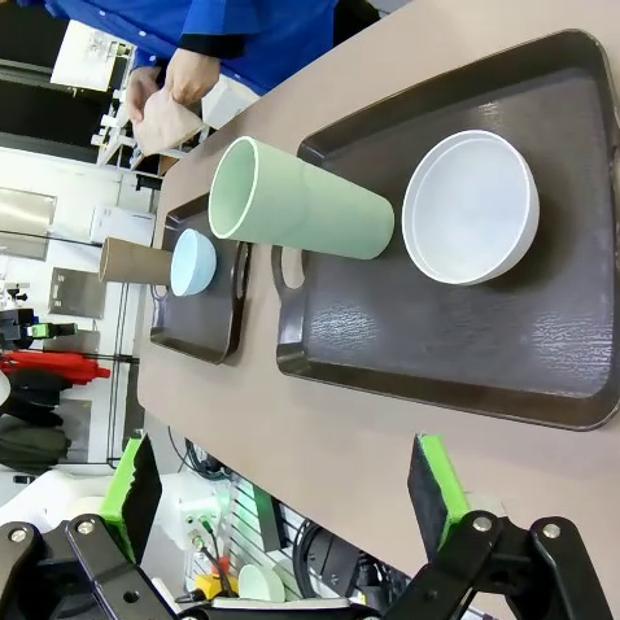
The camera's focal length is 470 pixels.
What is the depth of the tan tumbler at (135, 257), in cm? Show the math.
Actual size ~ 7.1 cm
Edge pixels: (133, 281), (137, 244)
Size in the image = sqrt((137 - 133)**2 + (281 - 244)**2) = 37 px
Depth = focal length * actual size / size in the image = 470 * 7.1 / 37 = 90.2 cm
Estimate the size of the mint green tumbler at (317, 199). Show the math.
Actual size ~ 16.9 cm
Edge pixels: (212, 184), (392, 210)
Size in the image = sqrt((392 - 212)**2 + (210 - 184)**2) = 182 px
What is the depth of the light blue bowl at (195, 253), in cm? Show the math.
Actual size ~ 10.1 cm
Edge pixels: (190, 295), (197, 233)
Size in the image = sqrt((197 - 190)**2 + (295 - 233)**2) = 62 px
Depth = focal length * actual size / size in the image = 470 * 10.1 / 62 = 76.6 cm
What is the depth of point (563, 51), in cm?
27.1
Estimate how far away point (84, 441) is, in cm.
440.8
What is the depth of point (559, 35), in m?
0.262
